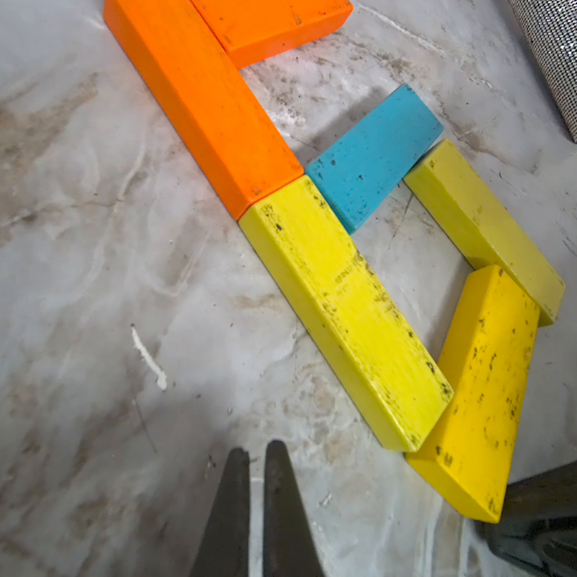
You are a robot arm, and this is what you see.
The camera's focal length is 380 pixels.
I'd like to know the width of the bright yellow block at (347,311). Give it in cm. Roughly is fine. About 3 cm
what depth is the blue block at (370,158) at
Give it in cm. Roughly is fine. About 16 cm
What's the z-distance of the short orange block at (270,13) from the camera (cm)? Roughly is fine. About 16 cm
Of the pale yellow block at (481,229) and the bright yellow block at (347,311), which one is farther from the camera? The pale yellow block
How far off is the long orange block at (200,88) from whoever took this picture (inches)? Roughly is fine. About 5 in
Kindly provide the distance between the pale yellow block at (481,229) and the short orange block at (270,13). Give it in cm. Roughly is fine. About 13 cm
